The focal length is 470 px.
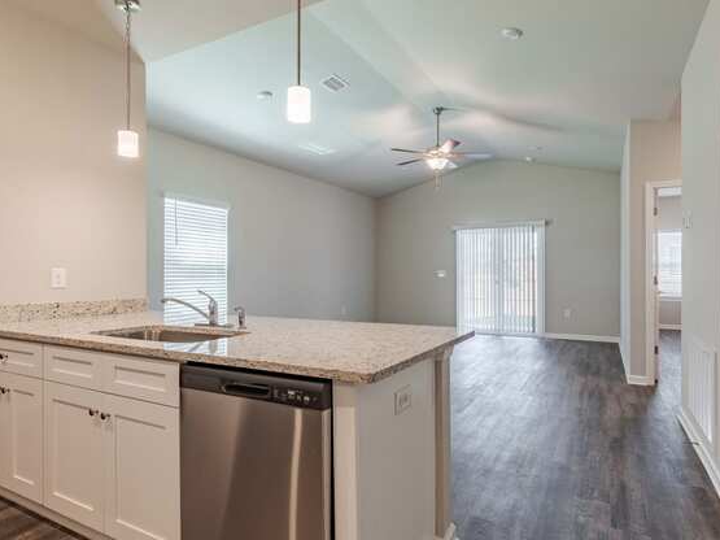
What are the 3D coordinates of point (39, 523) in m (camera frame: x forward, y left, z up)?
(2.24, 1.49, -1.18)

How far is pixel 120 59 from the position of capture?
3132 millimetres

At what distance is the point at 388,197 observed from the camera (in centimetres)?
989

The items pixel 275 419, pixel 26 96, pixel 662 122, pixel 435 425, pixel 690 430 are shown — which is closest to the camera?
pixel 275 419

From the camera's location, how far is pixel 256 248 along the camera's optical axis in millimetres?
6790

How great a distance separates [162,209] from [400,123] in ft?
10.3

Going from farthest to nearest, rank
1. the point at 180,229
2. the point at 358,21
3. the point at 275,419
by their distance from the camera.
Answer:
the point at 180,229 → the point at 358,21 → the point at 275,419

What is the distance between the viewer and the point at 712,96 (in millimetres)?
2588

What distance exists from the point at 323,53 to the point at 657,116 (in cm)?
326

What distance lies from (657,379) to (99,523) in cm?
510

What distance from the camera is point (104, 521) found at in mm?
1945

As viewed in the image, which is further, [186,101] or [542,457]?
[186,101]

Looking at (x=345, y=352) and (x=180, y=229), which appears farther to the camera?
(x=180, y=229)

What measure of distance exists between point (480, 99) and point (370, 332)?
3.99m

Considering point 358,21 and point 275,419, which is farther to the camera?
point 358,21

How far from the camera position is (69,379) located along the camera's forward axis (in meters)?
2.06

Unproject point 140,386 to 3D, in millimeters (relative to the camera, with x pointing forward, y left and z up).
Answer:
(1817, 834, -443)

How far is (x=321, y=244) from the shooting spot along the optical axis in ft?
27.0

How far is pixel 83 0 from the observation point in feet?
8.71

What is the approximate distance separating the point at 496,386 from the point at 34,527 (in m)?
3.82

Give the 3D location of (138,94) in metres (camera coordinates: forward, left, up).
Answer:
(3.24, 1.50, 1.20)

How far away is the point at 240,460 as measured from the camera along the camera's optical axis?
61.1 inches

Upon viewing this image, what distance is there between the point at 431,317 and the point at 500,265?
1729 millimetres
